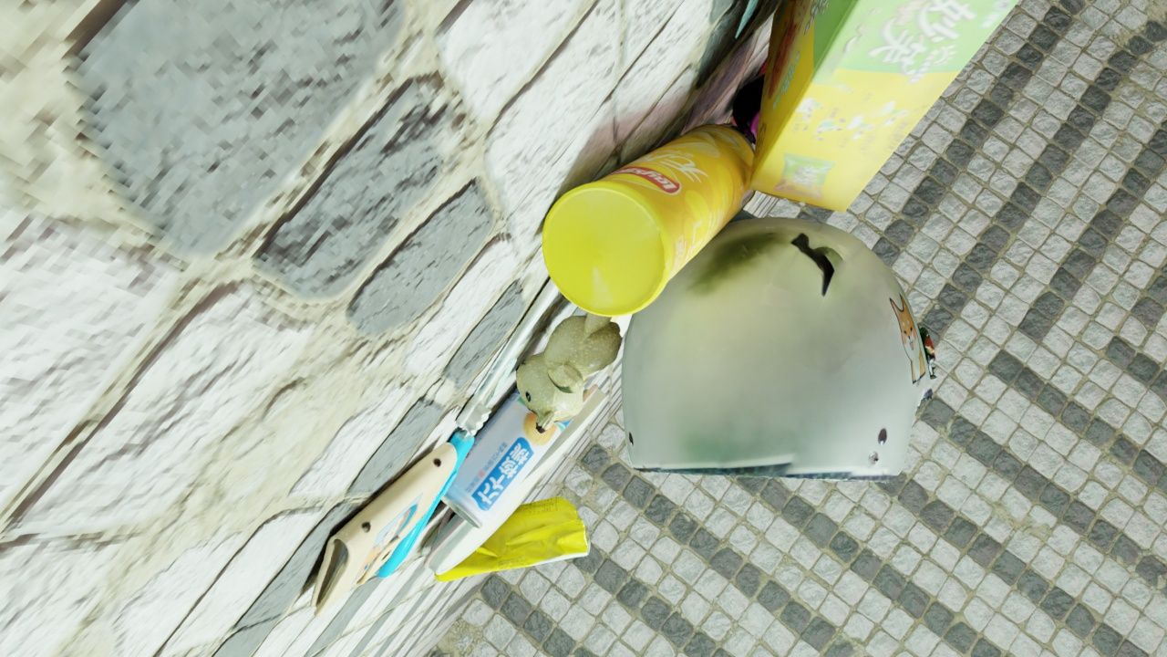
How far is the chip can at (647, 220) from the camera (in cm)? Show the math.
Edge pixels: (544, 261), (754, 156)
True size parallel to the image plane ~ 14.4 cm
Size in the image = sqrt((754 - 544)**2 + (261 - 156)**2) = 235 px
Focal length ~ 840 px
Distance from the camera = focal length * true size / size in the image = 840 * 14.4 / 235 = 51.5 cm
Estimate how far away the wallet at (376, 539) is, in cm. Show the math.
Edge pixels: (313, 591), (456, 461)
True size parallel to the image plane ~ 12.6 cm
Size in the image = sqrt((456 - 313)**2 + (591 - 461)**2) = 193 px
Distance from the camera = focal length * true size / size in the image = 840 * 12.6 / 193 = 54.8 cm
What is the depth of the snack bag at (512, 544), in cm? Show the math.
Edge pixels: (435, 576), (589, 546)
True size parallel to the image plane ~ 17.3 cm
Size in the image = sqrt((589 - 435)**2 + (576 - 546)**2) = 157 px
Distance from the camera = focal length * true size / size in the image = 840 * 17.3 / 157 = 92.6 cm
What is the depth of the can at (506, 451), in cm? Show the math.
Edge pixels: (533, 414), (458, 514)
True size parallel to the image plane ~ 10.3 cm
Size in the image = sqrt((533 - 458)**2 + (514 - 414)**2) = 125 px
Distance from the camera = focal length * true size / size in the image = 840 * 10.3 / 125 = 69.2 cm
